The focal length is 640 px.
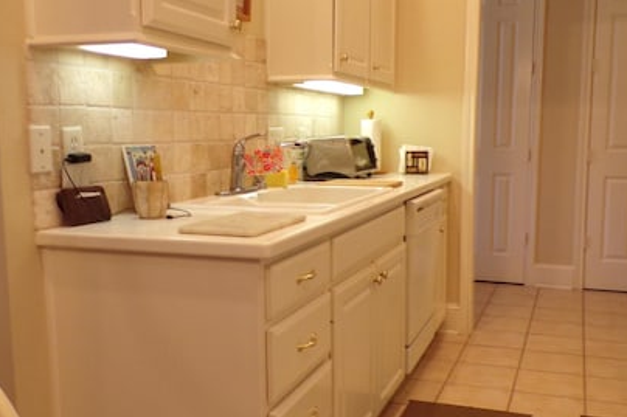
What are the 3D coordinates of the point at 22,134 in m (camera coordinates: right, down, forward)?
(-0.72, -0.19, 1.63)

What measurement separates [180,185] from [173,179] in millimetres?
48

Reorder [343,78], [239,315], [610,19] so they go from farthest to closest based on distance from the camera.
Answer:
[610,19] → [343,78] → [239,315]

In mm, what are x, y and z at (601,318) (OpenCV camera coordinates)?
(1778, 681, 3891)

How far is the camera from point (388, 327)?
2467 mm

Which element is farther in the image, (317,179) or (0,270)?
(317,179)

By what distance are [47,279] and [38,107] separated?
444 mm

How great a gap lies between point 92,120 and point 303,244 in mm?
727

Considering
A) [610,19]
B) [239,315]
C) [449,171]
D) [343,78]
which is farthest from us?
[610,19]

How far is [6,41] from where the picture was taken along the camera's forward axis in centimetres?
158

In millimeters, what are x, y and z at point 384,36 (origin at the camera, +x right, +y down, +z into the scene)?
(374, -908, 3368)

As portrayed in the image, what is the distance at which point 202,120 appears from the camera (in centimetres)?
237

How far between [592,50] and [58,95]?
3.78 metres

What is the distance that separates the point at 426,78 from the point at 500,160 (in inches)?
54.7

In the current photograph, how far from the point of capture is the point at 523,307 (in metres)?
4.13

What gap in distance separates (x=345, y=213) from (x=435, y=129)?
1.75 meters

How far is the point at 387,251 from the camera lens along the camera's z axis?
7.98 feet

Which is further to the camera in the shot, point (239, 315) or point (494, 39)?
point (494, 39)

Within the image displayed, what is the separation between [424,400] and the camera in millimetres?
2757

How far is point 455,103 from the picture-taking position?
349 cm

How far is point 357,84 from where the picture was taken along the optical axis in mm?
3106

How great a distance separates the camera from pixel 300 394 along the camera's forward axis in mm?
1698

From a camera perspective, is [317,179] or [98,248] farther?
[317,179]
